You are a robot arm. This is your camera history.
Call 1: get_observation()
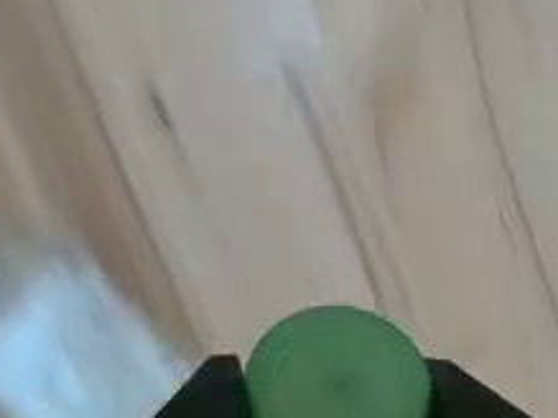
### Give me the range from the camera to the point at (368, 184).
About 350 mm from the camera.

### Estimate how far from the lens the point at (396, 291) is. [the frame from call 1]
Maybe 353 mm.

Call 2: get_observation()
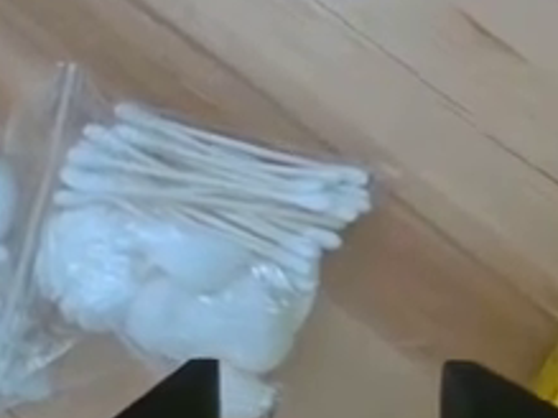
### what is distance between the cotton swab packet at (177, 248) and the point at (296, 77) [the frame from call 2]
I get 64 mm.

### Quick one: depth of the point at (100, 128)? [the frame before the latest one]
338 mm.

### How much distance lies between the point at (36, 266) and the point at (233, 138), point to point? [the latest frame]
They're about 66 mm apart.

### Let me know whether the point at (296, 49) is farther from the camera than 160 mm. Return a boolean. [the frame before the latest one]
true

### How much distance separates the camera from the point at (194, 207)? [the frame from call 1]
Looks like 343 mm.

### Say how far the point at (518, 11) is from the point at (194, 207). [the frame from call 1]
They're about 159 mm apart.

